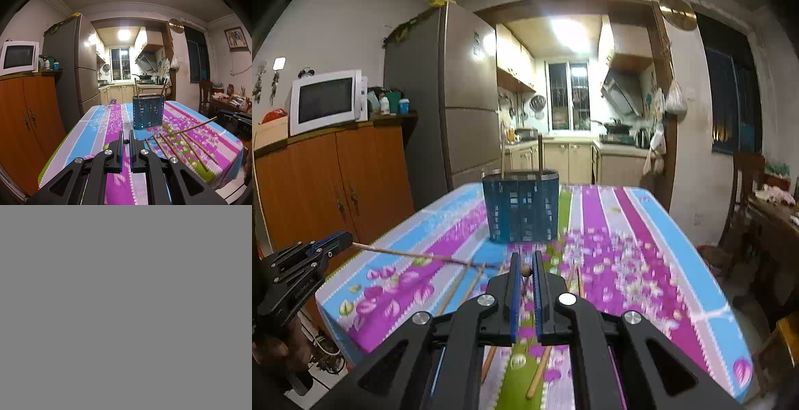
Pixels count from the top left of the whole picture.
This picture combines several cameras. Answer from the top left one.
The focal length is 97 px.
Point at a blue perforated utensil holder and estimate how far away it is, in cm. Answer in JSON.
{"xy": [148, 113], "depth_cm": 40.0}
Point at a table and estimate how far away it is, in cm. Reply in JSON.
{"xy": [98, 125], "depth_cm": 47.4}
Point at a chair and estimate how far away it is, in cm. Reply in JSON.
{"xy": [204, 96], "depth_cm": 156.9}
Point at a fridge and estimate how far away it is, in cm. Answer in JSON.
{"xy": [79, 63], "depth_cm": 80.3}
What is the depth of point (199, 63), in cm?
151.7
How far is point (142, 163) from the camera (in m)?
0.07
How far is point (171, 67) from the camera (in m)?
1.42
